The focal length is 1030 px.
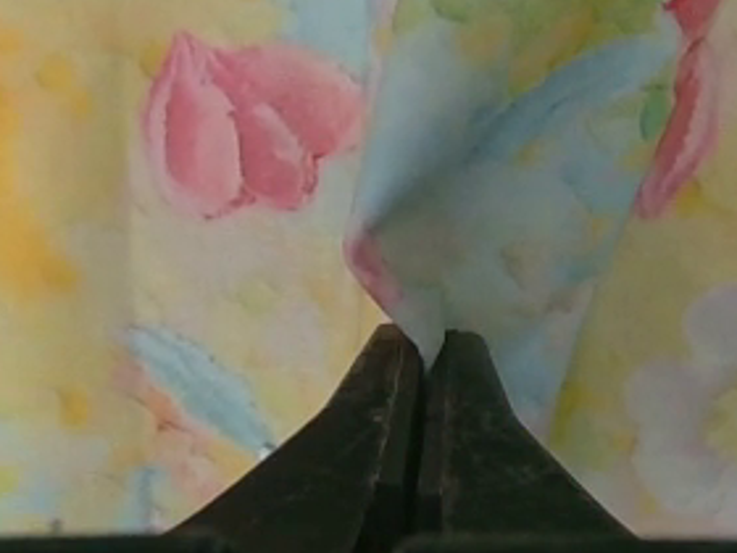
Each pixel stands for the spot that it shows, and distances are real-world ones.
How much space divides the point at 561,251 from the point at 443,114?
0.03 m

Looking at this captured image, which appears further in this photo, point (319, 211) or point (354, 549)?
point (319, 211)

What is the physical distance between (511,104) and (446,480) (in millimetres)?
71

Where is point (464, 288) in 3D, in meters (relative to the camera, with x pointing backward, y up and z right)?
(-0.152, -0.002, 0.014)

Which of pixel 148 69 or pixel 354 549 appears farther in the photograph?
pixel 148 69

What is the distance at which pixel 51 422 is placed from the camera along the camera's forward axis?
0.20m

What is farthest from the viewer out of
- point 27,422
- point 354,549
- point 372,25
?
point 27,422

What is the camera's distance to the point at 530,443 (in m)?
0.10

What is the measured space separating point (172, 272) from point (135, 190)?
0.051 ft

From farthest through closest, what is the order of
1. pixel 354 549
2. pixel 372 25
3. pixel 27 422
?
1. pixel 27 422
2. pixel 372 25
3. pixel 354 549

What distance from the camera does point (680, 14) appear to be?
142mm

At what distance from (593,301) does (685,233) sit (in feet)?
0.06

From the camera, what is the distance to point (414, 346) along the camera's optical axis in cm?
13.2

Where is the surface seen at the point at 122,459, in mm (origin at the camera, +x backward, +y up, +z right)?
(-198, -34, -45)

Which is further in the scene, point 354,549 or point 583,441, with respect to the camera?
point 583,441

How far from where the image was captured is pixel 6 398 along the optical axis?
195 mm

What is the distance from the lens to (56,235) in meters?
0.18

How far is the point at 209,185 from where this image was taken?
17.3cm

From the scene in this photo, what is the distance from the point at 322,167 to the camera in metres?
0.17

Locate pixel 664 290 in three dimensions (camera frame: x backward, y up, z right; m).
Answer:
(-0.163, -0.002, 0.048)

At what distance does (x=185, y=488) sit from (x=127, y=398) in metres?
0.02

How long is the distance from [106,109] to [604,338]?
0.293ft

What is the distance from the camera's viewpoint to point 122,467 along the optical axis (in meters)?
0.20
